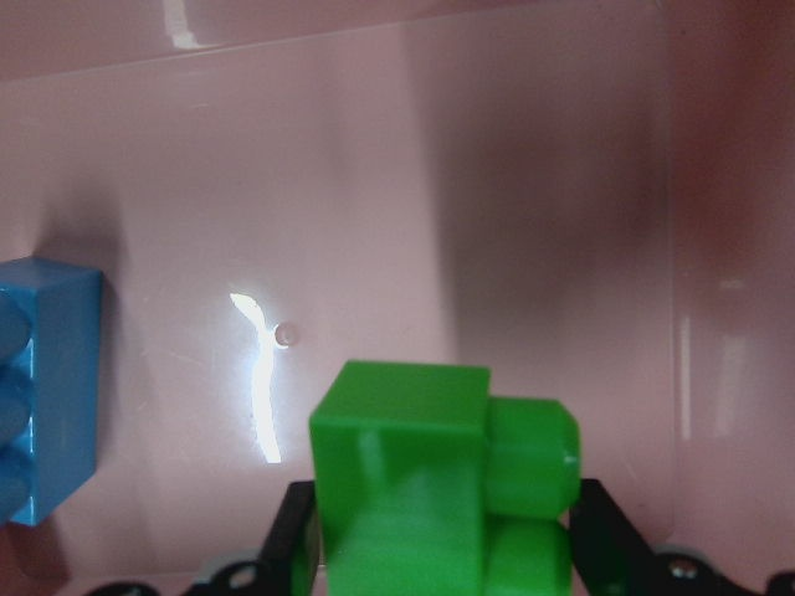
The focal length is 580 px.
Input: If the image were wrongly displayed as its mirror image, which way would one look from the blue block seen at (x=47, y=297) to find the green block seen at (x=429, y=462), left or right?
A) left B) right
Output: A)
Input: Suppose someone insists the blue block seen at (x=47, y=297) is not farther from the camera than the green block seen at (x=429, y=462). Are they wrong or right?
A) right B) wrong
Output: B)
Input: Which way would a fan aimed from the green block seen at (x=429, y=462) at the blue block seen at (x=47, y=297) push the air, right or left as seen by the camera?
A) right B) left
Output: B)
